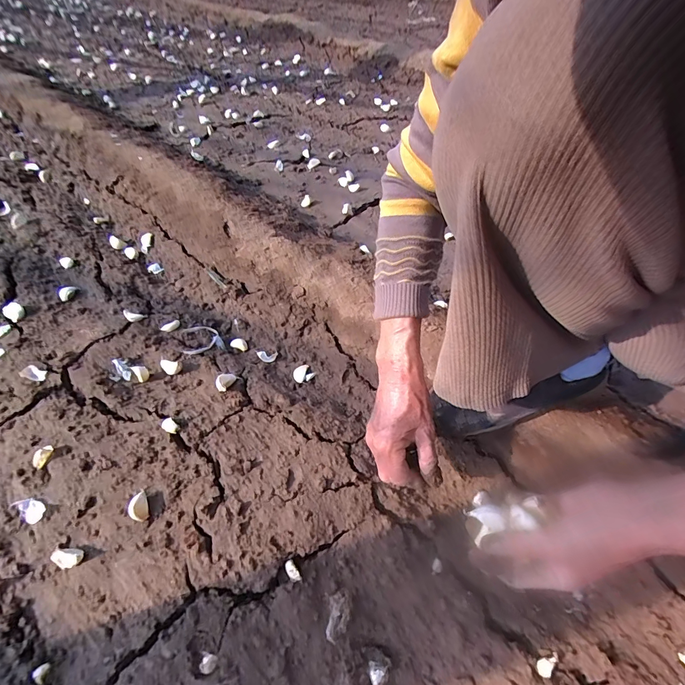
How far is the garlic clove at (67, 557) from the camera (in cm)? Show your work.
Edges: (50, 558), (84, 557)
True span: about 3.9 cm
Apparent span = sqrt((84 - 50)^2 + (558 - 557)^2) = 34 px
Focal length: about 370 px
Depth = focal length * true span / apparent span = 370 * 3.9 / 34 = 42.4 cm
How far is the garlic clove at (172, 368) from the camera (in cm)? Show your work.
Edges: (160, 365), (182, 365)
True span: about 3.5 cm
Apparent span = 182 - 160 = 22 px
Depth = focal length * true span / apparent span = 370 * 3.5 / 22 = 58.9 cm
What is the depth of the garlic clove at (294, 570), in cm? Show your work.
Edges: (287, 560), (299, 581)
True span: about 2.7 cm
Apparent span = sqrt((299 - 287)^2 + (581 - 560)^2) = 24 px
Depth = focal length * true span / apparent span = 370 * 2.7 / 24 = 41.6 cm
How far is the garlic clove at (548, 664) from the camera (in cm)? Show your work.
Edges: (555, 653), (541, 677)
True span: about 2.8 cm
Apparent span = sqrt((555 - 541)^2 + (677 - 653)^2) = 28 px
Depth = focal length * true span / apparent span = 370 * 2.8 / 28 = 37.0 cm
